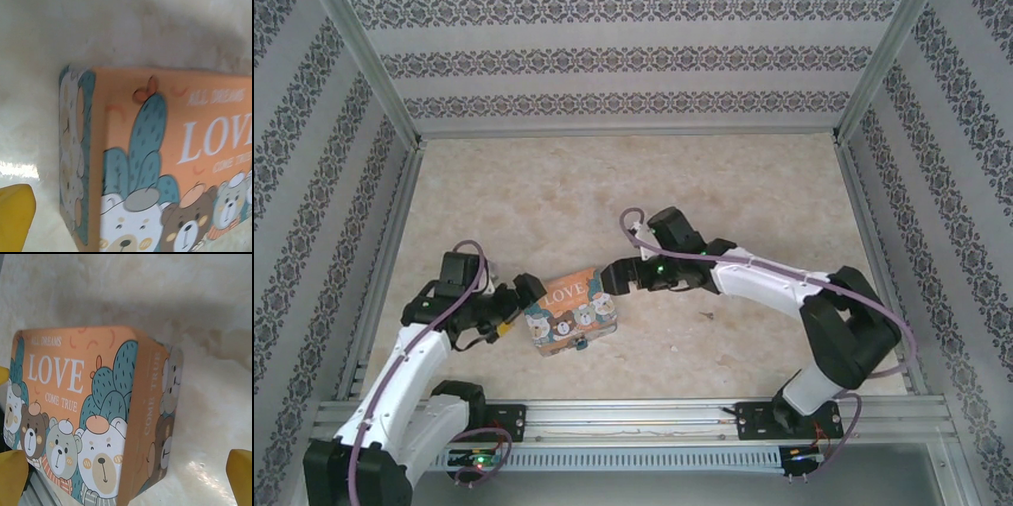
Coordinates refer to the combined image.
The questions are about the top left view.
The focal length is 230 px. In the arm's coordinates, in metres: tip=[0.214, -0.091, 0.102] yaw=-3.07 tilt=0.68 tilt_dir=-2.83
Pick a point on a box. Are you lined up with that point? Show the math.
Box: at (197, 141)
Spot straight below the gripper: (124, 177)
Gap right in the image ≈ 0.049 m
Gap up in the image ≈ 0.006 m
Image right, in the arm's axes = (cos(yaw), sin(yaw)) = (cos(-3.07), sin(-3.07)) = (-0.997, -0.072)
Image up, in the arm's axes = (-sin(yaw), cos(yaw)) = (0.072, -0.997)
Move = gap right × image right + gap up × image up = 0.049 × (-0.997, -0.072) + 0.006 × (0.072, -0.997) = (-0.048, -0.010) m
Target = tip + move = (0.214, -0.091) + (-0.048, -0.010) = (0.166, -0.101) m
Distance to move = √((-0.048)² + (-0.010)²) = 0.049 m
Lined up (within 0.02 m)? 0.049 ≥ 0.02, so no
